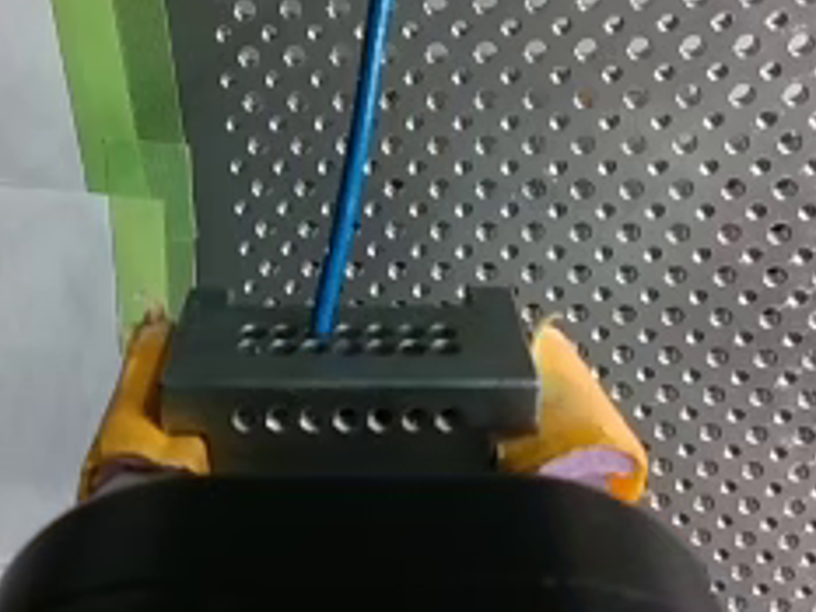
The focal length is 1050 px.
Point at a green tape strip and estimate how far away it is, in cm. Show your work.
Location: (117, 110)
Opposite edges: (63, 48), (167, 33)
Apparent span = √((167 − 63)² + (48 − 33)²) = 105 px
Real span ≈ 4.8 cm
Distance from the camera = focal length × real span ÷ apparent span = 1050 × 4.8 ÷ 105 = 48.0 cm
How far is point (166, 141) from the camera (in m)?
0.470
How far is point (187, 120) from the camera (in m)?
0.464
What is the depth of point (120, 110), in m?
0.467
